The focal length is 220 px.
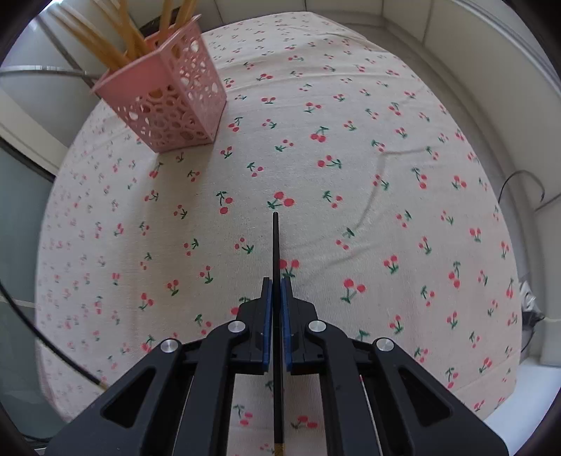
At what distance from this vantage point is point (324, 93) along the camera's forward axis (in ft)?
0.570

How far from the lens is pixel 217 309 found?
133 millimetres

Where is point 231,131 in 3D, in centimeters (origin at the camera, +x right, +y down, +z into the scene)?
(-4.0, -8.8, 17.4)

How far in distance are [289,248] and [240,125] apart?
0.389 ft

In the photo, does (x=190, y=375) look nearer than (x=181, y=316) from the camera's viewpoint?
Yes

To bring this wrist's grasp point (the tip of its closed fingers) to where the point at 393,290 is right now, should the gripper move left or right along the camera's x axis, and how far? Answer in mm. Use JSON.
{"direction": "right", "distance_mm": 73}

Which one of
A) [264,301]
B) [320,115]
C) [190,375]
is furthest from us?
[320,115]

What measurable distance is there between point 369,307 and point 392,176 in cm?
9.5

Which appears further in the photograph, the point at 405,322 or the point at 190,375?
the point at 405,322

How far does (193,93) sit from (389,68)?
0.226 m

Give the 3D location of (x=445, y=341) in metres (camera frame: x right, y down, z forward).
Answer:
(0.117, 0.076, 0.100)

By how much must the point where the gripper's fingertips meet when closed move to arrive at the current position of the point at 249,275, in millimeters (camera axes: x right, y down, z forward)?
(-19, -9, 7)

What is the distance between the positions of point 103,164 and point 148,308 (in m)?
0.200

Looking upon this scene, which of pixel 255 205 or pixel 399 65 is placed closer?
pixel 255 205

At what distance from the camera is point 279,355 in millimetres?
106

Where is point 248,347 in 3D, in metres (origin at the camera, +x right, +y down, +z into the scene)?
(-0.010, 0.042, 0.071)

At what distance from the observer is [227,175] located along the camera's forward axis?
0.528 feet

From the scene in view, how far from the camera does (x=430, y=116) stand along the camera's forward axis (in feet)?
0.497

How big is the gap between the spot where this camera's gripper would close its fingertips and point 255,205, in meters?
0.060

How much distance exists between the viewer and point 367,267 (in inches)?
4.97

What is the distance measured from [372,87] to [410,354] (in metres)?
0.238

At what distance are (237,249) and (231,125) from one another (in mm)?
115

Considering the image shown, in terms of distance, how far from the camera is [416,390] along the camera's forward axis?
0.044 m

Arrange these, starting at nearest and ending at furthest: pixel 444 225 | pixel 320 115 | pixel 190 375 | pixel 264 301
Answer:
pixel 190 375, pixel 264 301, pixel 444 225, pixel 320 115

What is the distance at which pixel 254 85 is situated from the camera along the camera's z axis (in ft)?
0.627

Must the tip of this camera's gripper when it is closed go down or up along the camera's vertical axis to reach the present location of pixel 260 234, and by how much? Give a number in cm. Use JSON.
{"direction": "up", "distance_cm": 3.4}

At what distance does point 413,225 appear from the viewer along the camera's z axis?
128 millimetres
